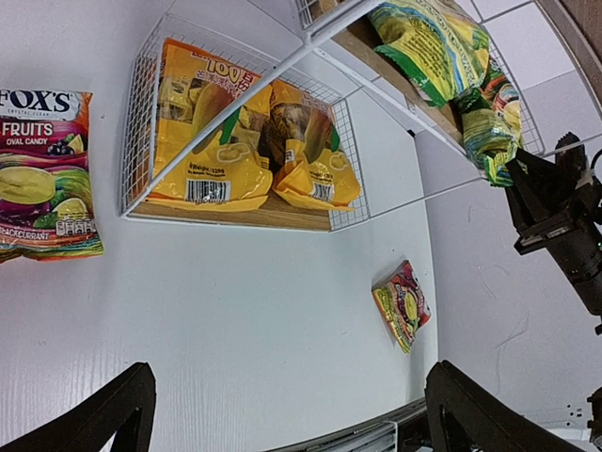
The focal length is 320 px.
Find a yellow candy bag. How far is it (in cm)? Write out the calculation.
Position in the image: (314, 178)
Edges: (299, 90), (320, 208)
Apparent span = √((320 − 299)² + (208 − 90)²) = 120 px
Actual span ≈ 14.9 cm
Depth = focal length × actual span ÷ apparent span = 320 × 14.9 ÷ 120 = 39.7 cm
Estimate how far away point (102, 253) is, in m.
0.250
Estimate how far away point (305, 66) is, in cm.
56.7
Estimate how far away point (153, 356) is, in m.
0.257
